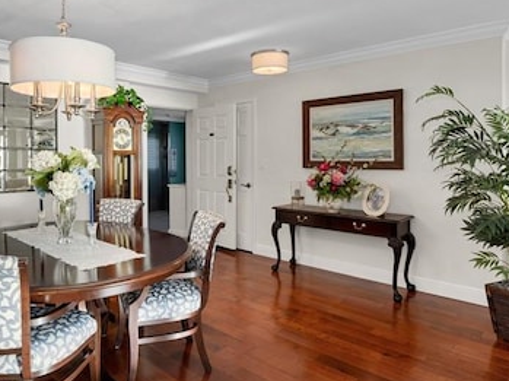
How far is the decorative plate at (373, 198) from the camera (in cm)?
398.0
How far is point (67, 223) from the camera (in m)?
2.520
